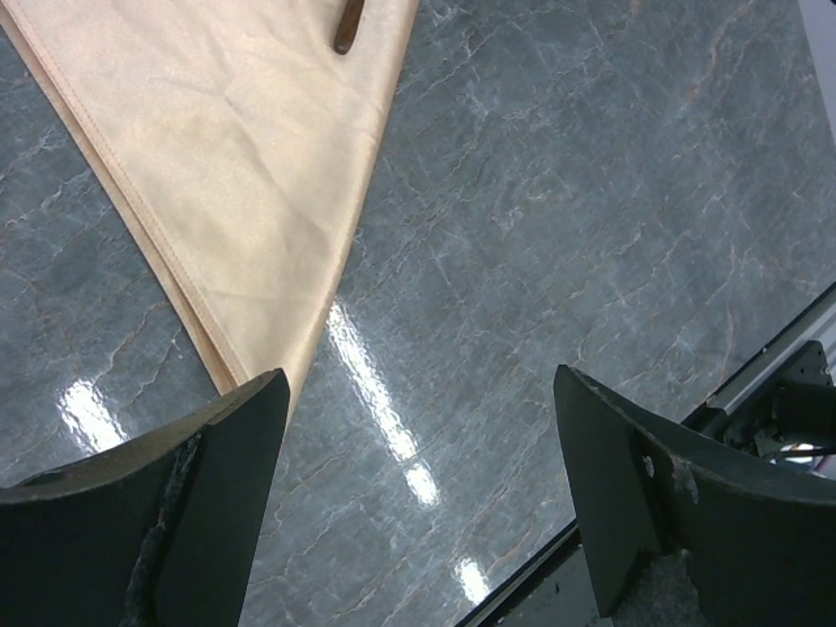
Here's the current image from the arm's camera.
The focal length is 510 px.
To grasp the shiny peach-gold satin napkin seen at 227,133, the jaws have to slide left.
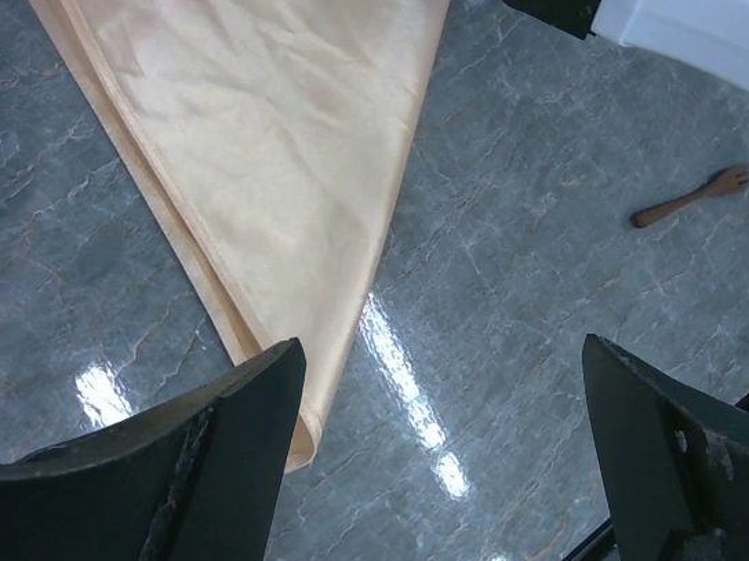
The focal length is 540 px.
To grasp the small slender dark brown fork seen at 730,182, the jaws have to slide right.
